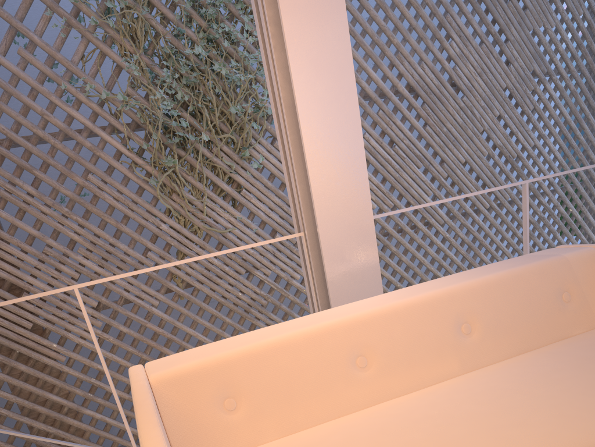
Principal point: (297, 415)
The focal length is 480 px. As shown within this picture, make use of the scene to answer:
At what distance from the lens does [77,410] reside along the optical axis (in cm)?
247

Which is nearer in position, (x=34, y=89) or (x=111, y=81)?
(x=34, y=89)

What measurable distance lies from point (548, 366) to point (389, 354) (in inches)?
10.5

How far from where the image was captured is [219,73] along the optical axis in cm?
239

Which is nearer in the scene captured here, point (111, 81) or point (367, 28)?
point (111, 81)

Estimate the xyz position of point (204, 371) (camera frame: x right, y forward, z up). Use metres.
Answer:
(-0.15, 0.76, 0.07)

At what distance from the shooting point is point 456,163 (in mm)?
3120

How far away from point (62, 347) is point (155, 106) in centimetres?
130

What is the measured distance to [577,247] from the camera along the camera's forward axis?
1009 millimetres

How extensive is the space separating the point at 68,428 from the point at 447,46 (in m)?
3.14

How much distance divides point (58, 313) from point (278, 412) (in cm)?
196

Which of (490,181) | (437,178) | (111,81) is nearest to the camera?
(111,81)

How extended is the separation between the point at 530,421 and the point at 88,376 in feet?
7.51

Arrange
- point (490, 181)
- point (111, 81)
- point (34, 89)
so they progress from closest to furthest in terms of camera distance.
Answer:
point (34, 89)
point (111, 81)
point (490, 181)

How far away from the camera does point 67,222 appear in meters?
2.23

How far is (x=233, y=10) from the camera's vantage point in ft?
7.60

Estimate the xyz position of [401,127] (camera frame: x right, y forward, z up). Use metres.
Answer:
(0.62, 2.88, 1.73)

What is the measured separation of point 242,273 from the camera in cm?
268

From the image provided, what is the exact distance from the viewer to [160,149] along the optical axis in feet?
7.63

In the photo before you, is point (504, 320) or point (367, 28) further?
point (367, 28)

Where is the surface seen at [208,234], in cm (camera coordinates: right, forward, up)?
(-48, 259, 98)

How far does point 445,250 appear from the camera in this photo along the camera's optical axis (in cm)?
326

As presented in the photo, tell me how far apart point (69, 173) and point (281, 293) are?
121 cm
